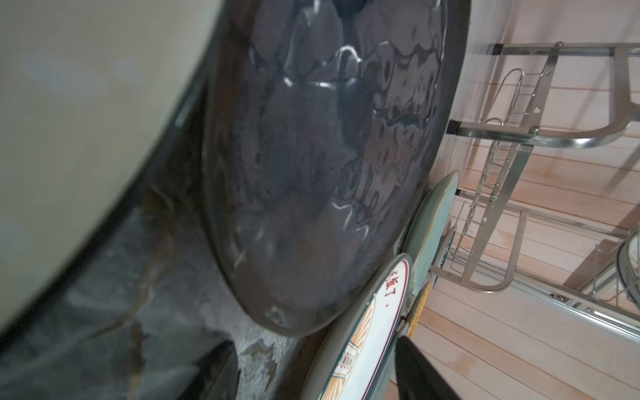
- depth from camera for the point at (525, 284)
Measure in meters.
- 0.799 meters.
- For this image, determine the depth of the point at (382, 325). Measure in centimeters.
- I'd estimate 27.3 centimeters.
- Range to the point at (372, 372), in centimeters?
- Approximately 27.9 centimeters.
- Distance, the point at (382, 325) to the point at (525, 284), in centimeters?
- roughly 79.3 centimeters
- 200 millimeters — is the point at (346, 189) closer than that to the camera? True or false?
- True
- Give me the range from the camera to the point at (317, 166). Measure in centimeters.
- 8.5 centimeters from the camera.
